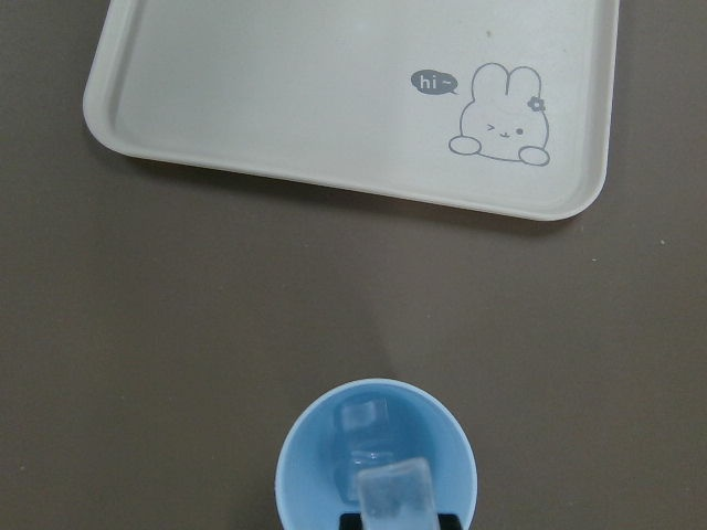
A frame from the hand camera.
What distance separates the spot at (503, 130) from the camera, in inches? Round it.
12 in.

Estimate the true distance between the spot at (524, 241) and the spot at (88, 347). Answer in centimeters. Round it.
25 cm.

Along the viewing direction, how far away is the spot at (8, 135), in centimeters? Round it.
31 cm.

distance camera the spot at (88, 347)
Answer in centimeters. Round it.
29 cm.

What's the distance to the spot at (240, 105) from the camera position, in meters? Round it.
0.31 m.

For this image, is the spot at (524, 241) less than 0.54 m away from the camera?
Yes.

